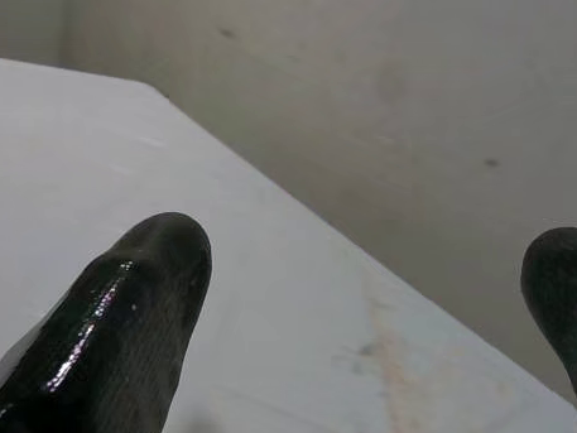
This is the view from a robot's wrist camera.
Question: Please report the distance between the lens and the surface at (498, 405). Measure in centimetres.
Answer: Roughly 34.3 cm.

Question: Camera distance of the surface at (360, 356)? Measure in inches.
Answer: Roughly 13.8 in.

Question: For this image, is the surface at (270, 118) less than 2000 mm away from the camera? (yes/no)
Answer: Yes.

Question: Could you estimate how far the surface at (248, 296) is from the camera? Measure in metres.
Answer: Roughly 0.383 m.

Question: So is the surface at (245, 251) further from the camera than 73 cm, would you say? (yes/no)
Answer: No.

